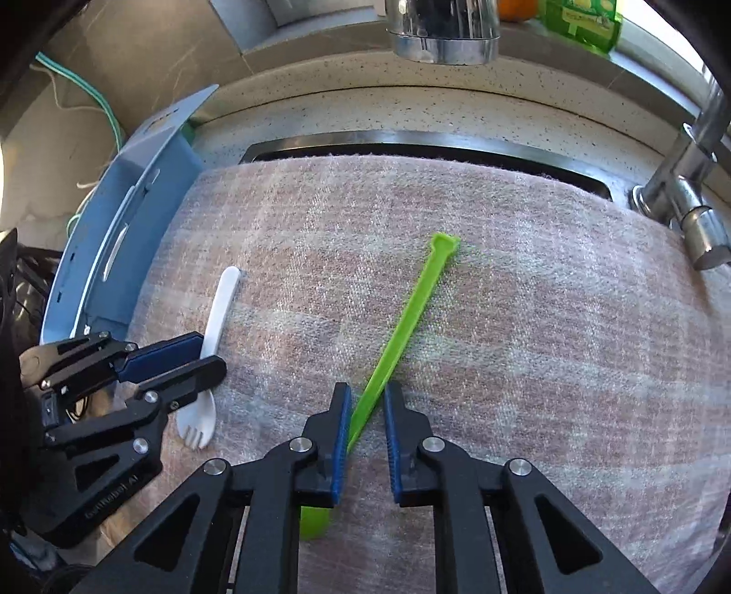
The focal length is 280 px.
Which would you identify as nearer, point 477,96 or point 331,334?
point 331,334

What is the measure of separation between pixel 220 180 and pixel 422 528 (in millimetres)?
271

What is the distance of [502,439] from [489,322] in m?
0.053

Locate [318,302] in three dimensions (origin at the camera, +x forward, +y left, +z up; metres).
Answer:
(0.141, 0.025, 0.008)

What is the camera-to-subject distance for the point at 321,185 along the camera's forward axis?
164 mm

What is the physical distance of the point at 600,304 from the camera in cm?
10.7

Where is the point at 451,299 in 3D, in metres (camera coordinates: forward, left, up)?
(0.127, -0.039, 0.008)

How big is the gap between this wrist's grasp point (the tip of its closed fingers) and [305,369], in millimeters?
33

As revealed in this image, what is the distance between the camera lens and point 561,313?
0.367 feet

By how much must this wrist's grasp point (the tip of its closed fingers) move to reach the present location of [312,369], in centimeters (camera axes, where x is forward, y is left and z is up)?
(0.3, 2.7, 1.1)

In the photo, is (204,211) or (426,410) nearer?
(426,410)

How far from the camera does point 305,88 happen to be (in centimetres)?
25.4

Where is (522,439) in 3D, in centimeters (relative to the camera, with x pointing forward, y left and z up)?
(10.2, -6.8, -5.3)

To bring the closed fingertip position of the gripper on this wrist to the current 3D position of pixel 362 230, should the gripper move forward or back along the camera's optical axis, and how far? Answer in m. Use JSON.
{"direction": "forward", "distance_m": 0.019}

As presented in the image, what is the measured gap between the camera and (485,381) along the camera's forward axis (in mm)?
113

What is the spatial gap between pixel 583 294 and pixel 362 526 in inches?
6.12

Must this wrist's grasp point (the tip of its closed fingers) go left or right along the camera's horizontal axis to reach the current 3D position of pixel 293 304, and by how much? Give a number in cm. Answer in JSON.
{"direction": "left", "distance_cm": 4.0}

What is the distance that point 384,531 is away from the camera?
10.3 cm

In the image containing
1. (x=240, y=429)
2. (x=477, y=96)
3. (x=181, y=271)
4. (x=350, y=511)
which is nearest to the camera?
(x=350, y=511)

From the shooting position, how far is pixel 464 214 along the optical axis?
0.139 meters

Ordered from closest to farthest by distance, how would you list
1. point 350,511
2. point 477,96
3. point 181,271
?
point 350,511, point 181,271, point 477,96

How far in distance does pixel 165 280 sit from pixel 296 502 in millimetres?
193

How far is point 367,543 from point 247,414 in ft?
0.295

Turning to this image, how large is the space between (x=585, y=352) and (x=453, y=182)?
116mm

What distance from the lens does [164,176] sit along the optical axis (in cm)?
17.7

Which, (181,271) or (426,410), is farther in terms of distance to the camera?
(181,271)

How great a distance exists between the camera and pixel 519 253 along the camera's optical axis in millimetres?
124
